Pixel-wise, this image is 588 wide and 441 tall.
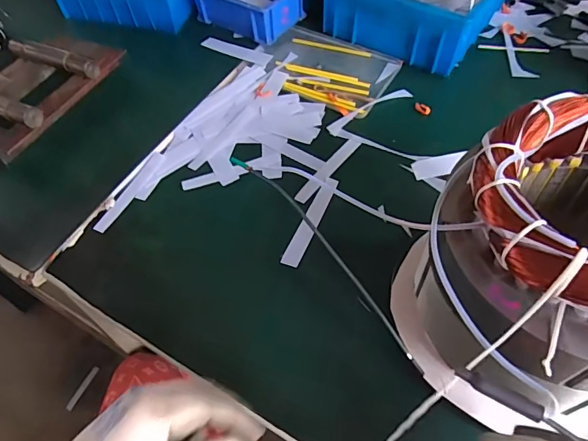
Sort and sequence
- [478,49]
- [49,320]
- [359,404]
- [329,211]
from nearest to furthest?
[359,404], [329,211], [478,49], [49,320]

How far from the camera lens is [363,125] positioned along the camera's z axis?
51.3 centimetres

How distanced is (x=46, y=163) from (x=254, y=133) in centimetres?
24.7

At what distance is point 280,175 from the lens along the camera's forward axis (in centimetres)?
47.1

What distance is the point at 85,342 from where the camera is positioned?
49.03 inches

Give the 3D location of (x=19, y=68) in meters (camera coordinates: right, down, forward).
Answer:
(-0.358, -0.198, 0.557)

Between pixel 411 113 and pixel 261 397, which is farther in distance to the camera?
pixel 411 113

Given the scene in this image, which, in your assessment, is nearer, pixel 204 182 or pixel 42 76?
pixel 204 182

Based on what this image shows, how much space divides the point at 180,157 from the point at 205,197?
0.065 meters

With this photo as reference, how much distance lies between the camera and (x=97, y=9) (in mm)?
639

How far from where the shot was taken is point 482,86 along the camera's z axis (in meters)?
0.552

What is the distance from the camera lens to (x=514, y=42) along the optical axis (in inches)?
23.26

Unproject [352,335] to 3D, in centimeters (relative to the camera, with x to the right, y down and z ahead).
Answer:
(4.8, 9.4, 37.0)

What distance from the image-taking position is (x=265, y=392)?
34.8cm

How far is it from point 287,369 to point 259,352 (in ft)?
0.087

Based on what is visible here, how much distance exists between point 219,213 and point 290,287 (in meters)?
0.113

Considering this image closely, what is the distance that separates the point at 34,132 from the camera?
1.581 feet

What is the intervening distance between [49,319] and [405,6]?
1233 mm

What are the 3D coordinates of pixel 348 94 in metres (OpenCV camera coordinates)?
(0.066, -0.155, 0.540)

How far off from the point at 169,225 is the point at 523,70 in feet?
1.550

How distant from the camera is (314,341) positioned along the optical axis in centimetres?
37.0

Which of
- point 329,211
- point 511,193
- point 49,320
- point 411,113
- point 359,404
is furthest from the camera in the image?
point 49,320
